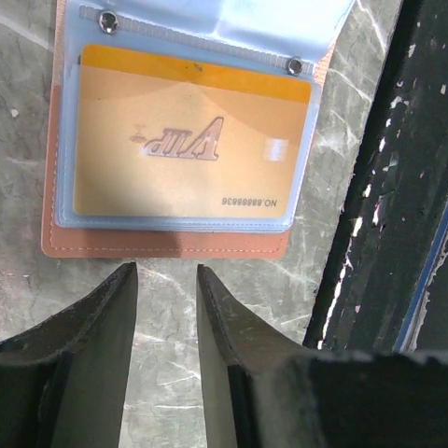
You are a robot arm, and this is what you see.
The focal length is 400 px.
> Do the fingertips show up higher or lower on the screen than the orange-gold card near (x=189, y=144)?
Lower
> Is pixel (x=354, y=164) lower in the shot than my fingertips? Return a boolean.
False
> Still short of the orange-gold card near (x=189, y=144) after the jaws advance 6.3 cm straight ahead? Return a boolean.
False
